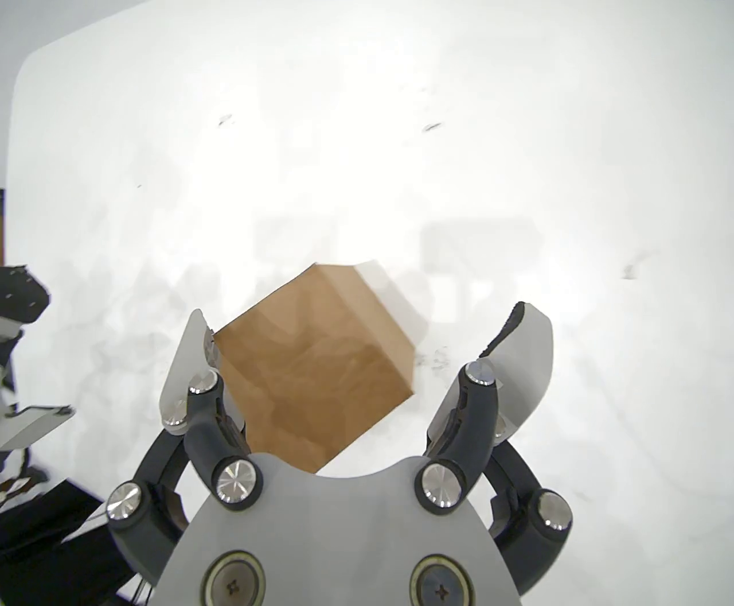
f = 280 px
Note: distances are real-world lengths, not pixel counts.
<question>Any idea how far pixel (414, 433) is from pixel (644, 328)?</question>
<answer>7 inches</answer>
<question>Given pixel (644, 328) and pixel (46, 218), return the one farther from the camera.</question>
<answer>pixel (46, 218)</answer>
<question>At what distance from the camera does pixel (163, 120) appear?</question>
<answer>10 inches</answer>
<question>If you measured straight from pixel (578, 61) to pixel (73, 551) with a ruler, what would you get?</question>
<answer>45 inches</answer>
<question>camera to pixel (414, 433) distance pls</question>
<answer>8 inches</answer>
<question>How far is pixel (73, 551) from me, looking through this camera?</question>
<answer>22 inches</answer>
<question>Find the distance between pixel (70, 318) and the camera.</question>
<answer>12 inches</answer>
